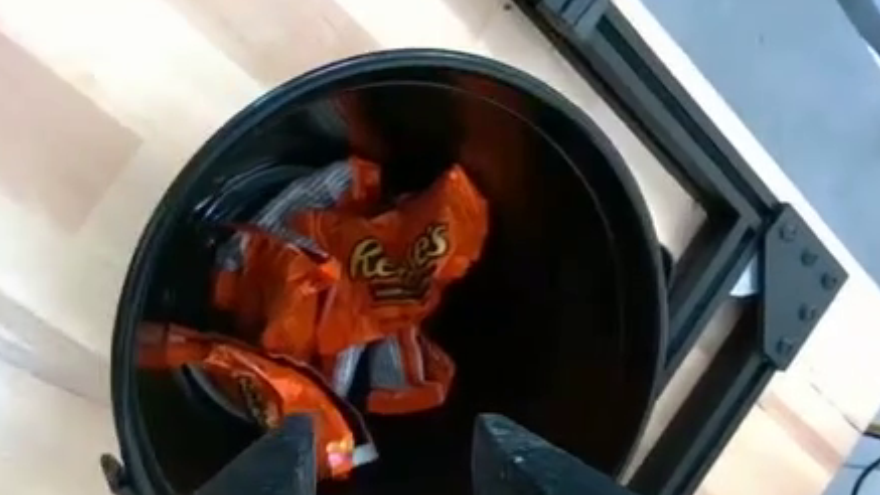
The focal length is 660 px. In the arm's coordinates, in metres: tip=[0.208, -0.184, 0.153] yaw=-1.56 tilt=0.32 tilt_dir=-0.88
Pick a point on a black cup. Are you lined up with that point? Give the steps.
Black cup: pixel (393, 324)
Spot straight below the gripper: (289, 337)
Offset right in the image ≈ 0.038 m
Offset up in the image ≈ 0.004 m
Image right, in the arm's axes = (cos(yaw), sin(yaw)) = (cos(-1.56), sin(-1.56)) = (0.011, -1.000)
Image up, in the arm's axes = (-sin(yaw), cos(yaw)) = (1.000, 0.011)
Move = offset right × image right + offset up × image up = 0.038 × (0.011, -1.000) + 0.004 × (1.000, 0.011) = (0.004, -0.038) m
Goal = tip + move = (0.208, -0.184) + (0.004, -0.038) = (0.212, -0.222) m
Distance to move = √(0.004² + (-0.038)²) = 0.038 m
Lined up (within 0.02 m)? 0.038 ≥ 0.02, so no
